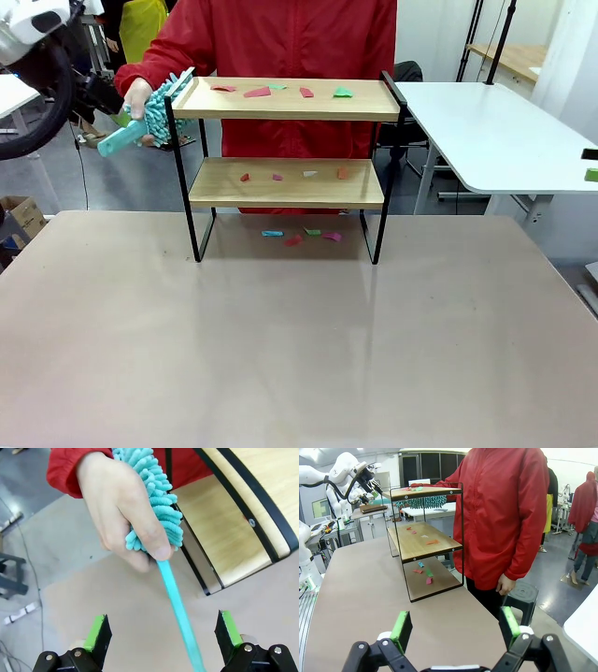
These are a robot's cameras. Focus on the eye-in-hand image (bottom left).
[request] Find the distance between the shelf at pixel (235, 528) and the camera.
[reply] Approximately 324 millimetres
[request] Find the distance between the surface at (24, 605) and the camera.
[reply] Approximately 1463 millimetres
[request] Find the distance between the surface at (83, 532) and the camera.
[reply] Approximately 1575 millimetres
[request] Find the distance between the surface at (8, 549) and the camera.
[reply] Approximately 1642 millimetres
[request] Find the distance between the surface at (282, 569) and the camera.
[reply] Approximately 446 millimetres
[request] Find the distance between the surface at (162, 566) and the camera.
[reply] Approximately 169 millimetres
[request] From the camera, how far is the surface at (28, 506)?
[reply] Approximately 1703 millimetres
